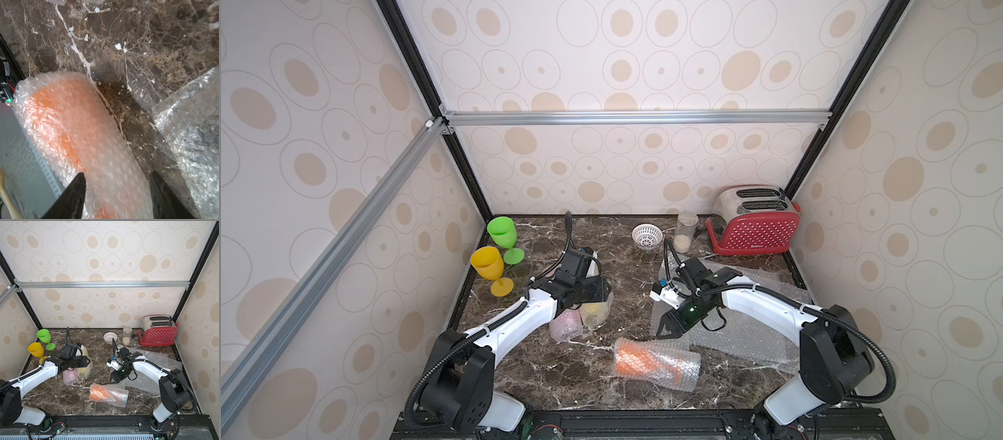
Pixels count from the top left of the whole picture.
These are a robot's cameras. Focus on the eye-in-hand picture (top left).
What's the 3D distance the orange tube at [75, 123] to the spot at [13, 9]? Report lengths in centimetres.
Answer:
Around 36.2 centimetres.
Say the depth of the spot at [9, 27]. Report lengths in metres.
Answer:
Estimated at 0.343 metres.
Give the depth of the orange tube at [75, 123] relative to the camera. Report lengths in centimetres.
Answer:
About 13.6 centimetres.
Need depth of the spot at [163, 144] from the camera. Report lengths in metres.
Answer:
The spot at [163, 144] sits about 0.153 metres away.
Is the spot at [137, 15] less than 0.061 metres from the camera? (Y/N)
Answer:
N
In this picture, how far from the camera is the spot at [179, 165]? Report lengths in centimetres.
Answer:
It's roughly 14.2 centimetres from the lens.
